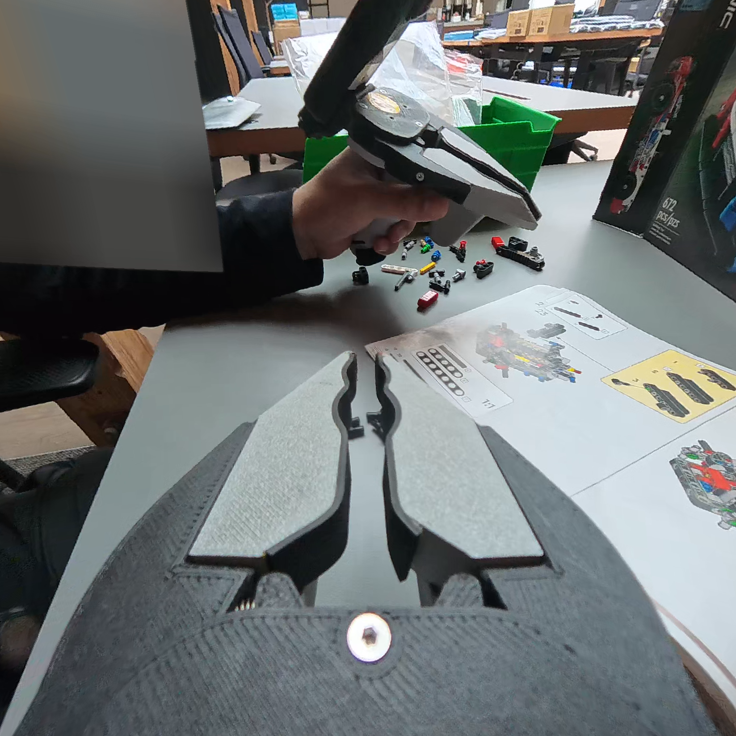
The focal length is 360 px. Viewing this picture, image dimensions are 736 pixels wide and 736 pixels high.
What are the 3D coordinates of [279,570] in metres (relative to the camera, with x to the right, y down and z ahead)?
(-0.016, 0.037, 0.062)

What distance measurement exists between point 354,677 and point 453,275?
1.175ft

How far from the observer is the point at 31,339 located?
334 millimetres

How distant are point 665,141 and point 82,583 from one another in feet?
1.918

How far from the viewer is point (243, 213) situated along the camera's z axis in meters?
0.310

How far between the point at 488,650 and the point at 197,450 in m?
0.214

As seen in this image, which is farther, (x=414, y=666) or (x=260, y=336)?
(x=260, y=336)

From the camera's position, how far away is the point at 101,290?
0.306 meters

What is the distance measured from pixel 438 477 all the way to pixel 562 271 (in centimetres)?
36.3

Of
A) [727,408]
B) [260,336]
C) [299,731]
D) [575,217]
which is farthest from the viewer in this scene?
[575,217]

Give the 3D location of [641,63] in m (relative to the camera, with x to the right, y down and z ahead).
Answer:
(2.282, -2.526, 3.187)

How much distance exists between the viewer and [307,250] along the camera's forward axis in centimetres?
32.3

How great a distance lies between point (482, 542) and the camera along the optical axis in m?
0.065

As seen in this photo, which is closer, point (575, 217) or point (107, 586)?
point (107, 586)

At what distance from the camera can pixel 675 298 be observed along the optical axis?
324 mm

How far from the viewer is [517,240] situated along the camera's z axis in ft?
1.356

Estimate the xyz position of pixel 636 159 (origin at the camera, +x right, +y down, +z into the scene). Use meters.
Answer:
(0.291, -0.224, 0.407)

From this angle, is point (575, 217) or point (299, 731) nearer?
point (299, 731)

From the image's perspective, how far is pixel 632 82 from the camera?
318.4cm

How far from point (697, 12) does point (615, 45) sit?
114.05 inches

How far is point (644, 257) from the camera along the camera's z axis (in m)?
0.385

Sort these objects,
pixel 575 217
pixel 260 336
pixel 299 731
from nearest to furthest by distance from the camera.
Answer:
pixel 299 731 < pixel 260 336 < pixel 575 217

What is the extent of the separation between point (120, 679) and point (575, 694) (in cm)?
5.9
